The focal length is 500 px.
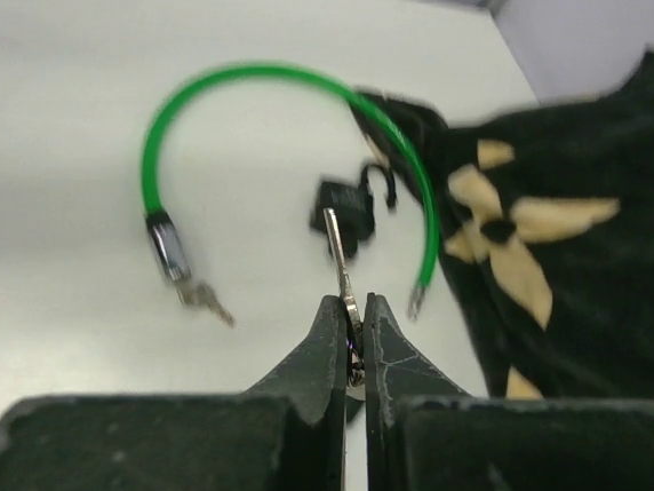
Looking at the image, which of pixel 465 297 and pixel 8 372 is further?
pixel 465 297

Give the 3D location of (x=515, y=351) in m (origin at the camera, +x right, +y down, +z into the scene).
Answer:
(0.163, 0.092, 0.414)

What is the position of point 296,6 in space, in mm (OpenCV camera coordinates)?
(-34, -280, 582)

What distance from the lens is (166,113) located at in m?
0.44

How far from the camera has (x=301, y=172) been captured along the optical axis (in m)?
0.46

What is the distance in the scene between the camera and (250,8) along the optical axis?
0.55 meters

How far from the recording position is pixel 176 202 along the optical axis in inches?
15.96

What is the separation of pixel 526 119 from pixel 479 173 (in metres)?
0.08

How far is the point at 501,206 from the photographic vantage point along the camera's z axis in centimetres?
38.6

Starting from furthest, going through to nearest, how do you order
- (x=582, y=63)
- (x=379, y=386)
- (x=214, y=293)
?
1. (x=582, y=63)
2. (x=214, y=293)
3. (x=379, y=386)

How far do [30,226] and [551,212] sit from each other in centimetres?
37.7

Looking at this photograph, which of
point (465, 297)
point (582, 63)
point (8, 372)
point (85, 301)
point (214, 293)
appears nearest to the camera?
point (8, 372)

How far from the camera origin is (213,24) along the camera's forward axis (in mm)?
517

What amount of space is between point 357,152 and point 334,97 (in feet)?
0.24

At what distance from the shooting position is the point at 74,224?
36.9 cm

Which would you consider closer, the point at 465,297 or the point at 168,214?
the point at 168,214

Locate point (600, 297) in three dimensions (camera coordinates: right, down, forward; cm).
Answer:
(19.9, 3.7, 34.3)

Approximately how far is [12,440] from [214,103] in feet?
1.52

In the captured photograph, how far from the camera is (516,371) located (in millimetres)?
411

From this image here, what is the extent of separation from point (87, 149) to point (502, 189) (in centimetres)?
33.0

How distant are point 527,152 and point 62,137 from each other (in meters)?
0.37

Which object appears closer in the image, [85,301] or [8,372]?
[8,372]

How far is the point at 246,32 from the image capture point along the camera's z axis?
530 mm
